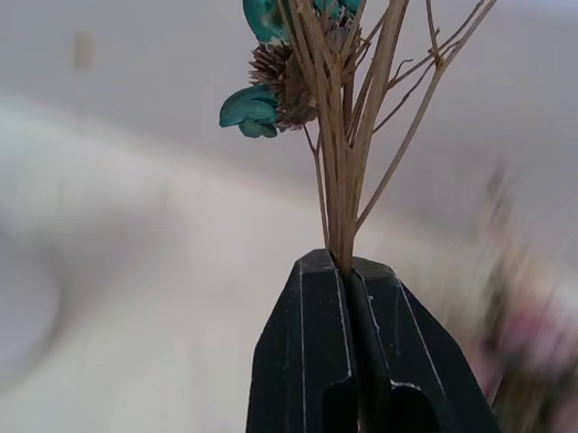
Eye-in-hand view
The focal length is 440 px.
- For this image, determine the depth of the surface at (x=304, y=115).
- ~106 mm
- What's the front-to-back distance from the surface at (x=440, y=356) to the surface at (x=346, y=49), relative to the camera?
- ~35 mm
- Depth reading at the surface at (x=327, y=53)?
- ~97 mm
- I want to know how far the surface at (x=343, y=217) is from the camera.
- ~93 mm
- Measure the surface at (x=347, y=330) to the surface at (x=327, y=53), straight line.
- ~62 mm
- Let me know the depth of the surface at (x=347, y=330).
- ~66 mm
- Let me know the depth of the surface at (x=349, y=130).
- ~102 mm
